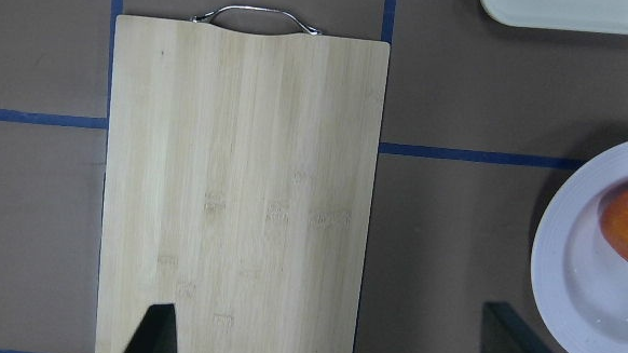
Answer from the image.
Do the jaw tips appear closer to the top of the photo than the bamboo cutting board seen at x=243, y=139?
No.

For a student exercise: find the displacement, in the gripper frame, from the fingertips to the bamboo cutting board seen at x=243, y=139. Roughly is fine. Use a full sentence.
Your fingertips get to the bamboo cutting board seen at x=243, y=139 if you move the hand 5 centimetres to the left, 2 centimetres up and 30 centimetres forward.

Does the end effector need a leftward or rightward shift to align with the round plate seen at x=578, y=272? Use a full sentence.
To center on the round plate seen at x=578, y=272, the arm must translate right.

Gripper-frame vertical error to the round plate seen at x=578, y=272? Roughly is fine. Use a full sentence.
The up/down offset of the round plate seen at x=578, y=272 from the tool axis, in the gripper frame, is 10 centimetres down.

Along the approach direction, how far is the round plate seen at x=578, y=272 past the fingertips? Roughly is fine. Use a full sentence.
Projected onto the approach axis, the distance from the fingertips to the round plate seen at x=578, y=272 comes to 29 centimetres.

